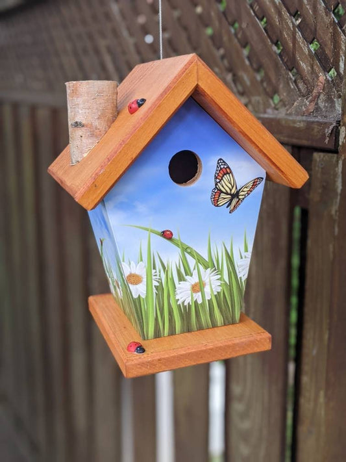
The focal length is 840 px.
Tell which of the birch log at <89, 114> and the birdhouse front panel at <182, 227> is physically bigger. The birdhouse front panel
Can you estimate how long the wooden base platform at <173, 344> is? 13.1 cm
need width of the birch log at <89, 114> 3.6 cm
